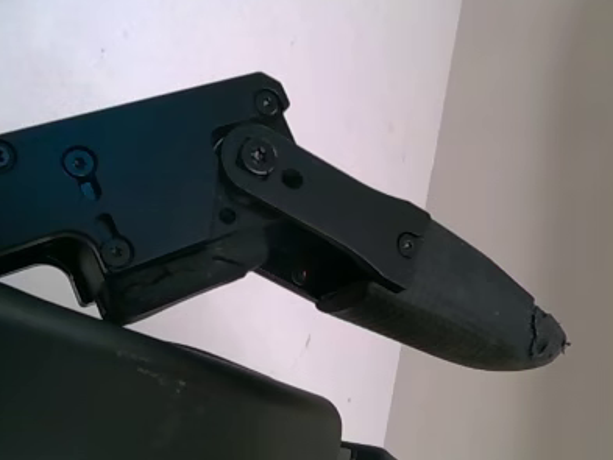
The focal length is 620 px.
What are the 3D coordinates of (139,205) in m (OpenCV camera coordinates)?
(-0.021, -0.003, 0.078)

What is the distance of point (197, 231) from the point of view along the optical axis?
0.263 ft

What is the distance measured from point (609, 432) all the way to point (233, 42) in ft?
1.292

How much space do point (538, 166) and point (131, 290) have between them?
0.555m

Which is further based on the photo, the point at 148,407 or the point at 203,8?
the point at 203,8

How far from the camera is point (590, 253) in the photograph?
525 millimetres

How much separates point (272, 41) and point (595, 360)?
0.356m

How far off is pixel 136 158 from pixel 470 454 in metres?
0.472

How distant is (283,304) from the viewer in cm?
36.3

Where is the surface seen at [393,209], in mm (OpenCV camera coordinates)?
(13, -3, 94)

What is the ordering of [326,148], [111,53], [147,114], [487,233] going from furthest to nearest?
1. [487,233]
2. [326,148]
3. [111,53]
4. [147,114]

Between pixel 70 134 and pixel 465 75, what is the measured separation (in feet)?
2.028

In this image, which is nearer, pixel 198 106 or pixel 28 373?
pixel 28 373

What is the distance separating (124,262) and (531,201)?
538 mm

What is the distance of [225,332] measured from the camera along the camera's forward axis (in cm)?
31.3

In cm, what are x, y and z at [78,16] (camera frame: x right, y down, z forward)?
(-8.5, -8.0, 23.0)

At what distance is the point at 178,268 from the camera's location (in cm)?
8.2

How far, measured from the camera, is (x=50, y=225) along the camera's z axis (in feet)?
0.237

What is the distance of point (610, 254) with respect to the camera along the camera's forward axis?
51.9cm

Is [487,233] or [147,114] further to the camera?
[487,233]

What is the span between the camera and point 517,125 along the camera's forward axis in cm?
60.0

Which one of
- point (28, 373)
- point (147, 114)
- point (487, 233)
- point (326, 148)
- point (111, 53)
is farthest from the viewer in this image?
point (487, 233)

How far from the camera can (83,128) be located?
7.6 centimetres
